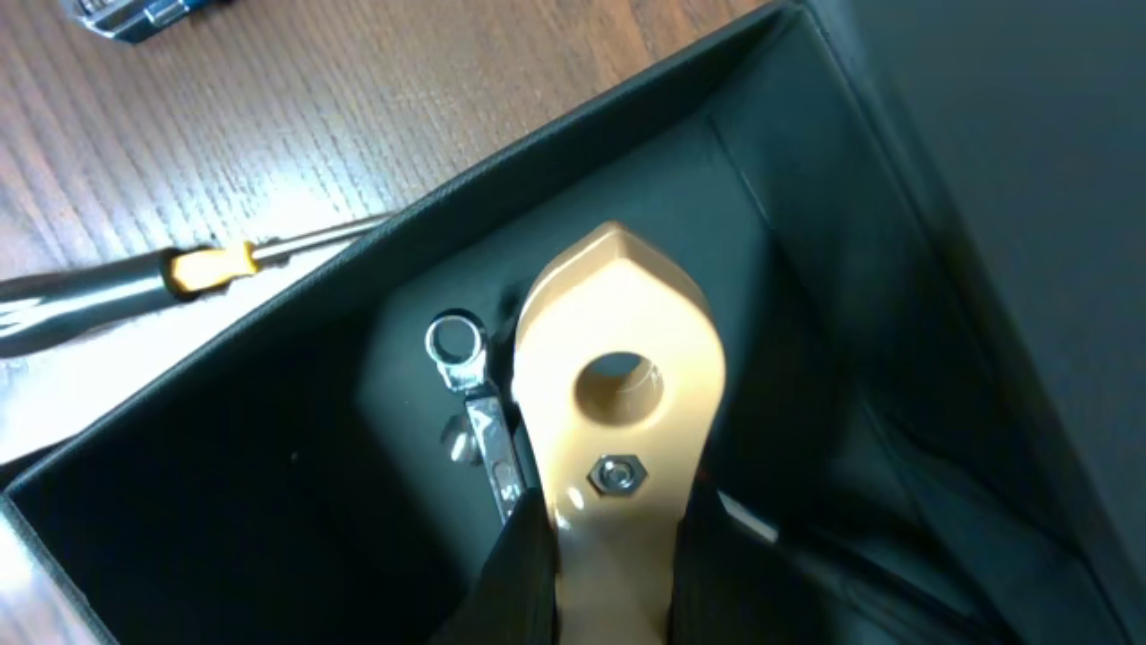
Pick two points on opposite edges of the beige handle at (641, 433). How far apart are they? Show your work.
True size ~ 2.2 cm
Edges: (530, 433), (706, 433)
Size in pixels = 706 - 530 = 176 px
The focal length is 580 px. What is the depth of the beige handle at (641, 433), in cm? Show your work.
Depth = focal length * true size / size in pixels = 580 * 2.2 / 176 = 7.2 cm
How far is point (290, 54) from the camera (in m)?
0.18
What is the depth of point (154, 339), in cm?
19.1
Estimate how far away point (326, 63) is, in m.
0.18
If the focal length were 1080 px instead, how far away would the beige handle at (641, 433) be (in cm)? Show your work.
Depth = focal length * true size / size in pixels = 1080 * 2.2 / 176 = 13.5 cm
